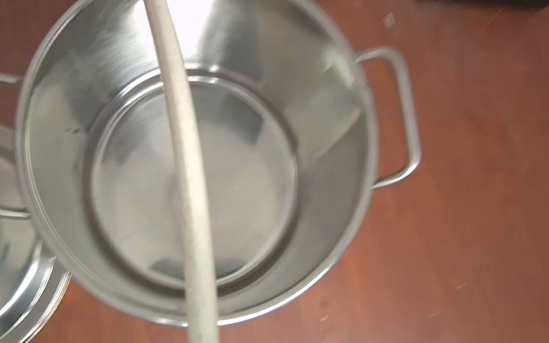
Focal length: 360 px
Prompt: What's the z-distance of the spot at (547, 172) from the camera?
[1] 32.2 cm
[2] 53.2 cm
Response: [2] 53.2 cm

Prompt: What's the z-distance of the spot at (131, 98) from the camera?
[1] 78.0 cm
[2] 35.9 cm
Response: [2] 35.9 cm

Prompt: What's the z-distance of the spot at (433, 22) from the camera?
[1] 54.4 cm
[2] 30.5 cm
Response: [1] 54.4 cm

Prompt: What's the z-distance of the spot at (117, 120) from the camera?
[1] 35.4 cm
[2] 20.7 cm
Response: [1] 35.4 cm

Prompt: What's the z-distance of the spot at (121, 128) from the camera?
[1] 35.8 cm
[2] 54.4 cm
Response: [1] 35.8 cm

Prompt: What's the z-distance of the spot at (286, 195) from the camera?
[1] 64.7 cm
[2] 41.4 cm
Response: [2] 41.4 cm

